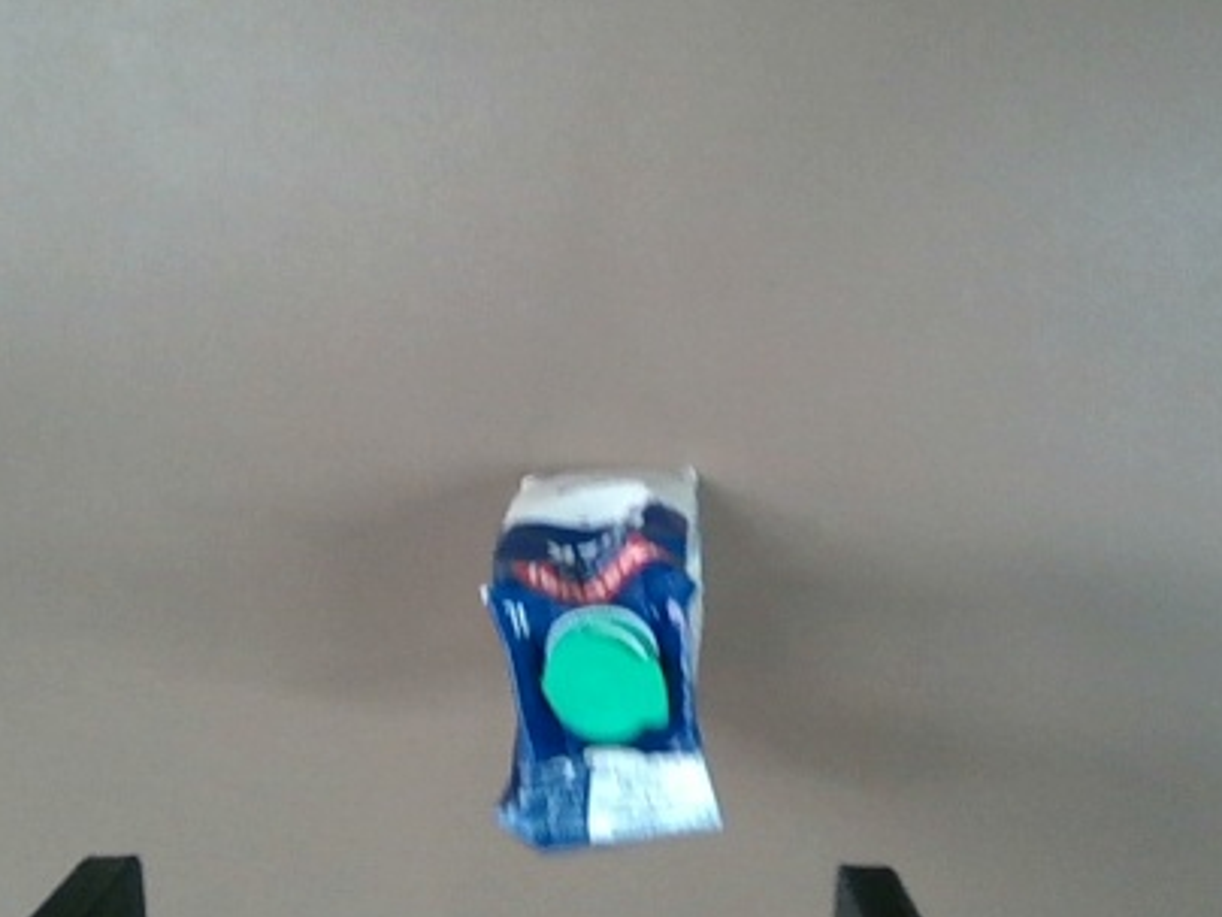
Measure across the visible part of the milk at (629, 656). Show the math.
Actual size ≈ 5.2 cm
Opposite edges: (510, 665), (697, 652)
Size in pixels = √((697 - 510)² + (665 - 652)²) = 187 px
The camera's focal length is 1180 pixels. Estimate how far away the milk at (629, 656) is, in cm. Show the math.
Depth = focal length × actual size / size in pixels = 1180 × 5.2 / 187 = 32.8 cm
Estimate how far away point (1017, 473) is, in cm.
48.9
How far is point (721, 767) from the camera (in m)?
0.518
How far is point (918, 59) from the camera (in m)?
0.467
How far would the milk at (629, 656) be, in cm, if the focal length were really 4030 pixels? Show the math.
Depth = focal length × actual size / size in pixels = 4030 × 5.2 / 187 = 112.1 cm
